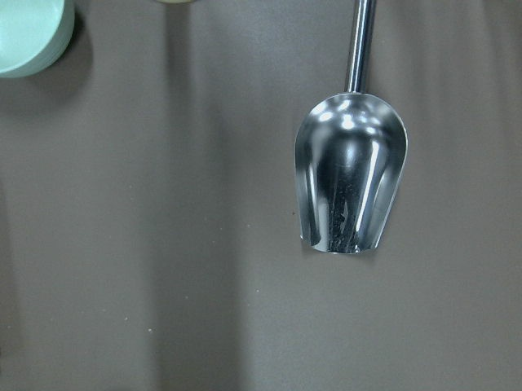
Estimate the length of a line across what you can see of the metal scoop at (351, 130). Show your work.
Actual span ≈ 18.4 cm
Endpoints: (351, 44), (351, 252)
Span in the image = 252 − 44 = 208 px
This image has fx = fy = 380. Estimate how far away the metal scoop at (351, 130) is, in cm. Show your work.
Distance from the camera = focal length × actual span ÷ span in the image = 380 × 18.4 ÷ 208 = 33.6 cm
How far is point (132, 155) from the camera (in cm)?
37.8
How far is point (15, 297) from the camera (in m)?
0.38
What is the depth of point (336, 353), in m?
0.36
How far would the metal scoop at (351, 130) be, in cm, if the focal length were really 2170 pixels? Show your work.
Distance from the camera = focal length × actual span ÷ span in the image = 2170 × 18.4 ÷ 208 = 192.0 cm
